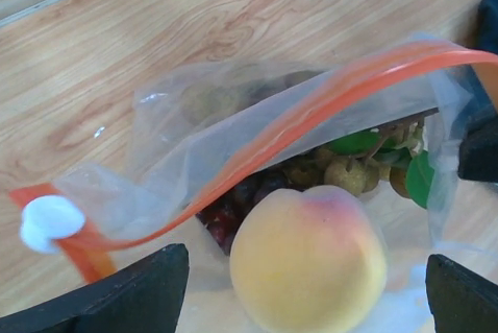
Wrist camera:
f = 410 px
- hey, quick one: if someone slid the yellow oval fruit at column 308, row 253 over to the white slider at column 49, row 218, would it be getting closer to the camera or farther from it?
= closer
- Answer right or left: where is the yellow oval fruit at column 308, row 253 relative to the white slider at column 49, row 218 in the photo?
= right
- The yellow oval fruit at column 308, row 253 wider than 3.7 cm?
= yes
